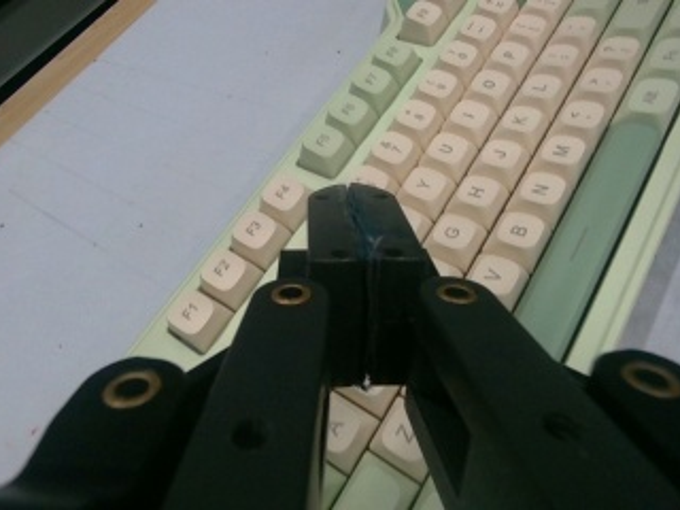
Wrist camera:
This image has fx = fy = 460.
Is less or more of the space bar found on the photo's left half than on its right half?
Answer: less
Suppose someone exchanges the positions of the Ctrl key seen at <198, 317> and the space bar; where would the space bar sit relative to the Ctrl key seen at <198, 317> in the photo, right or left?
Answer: left
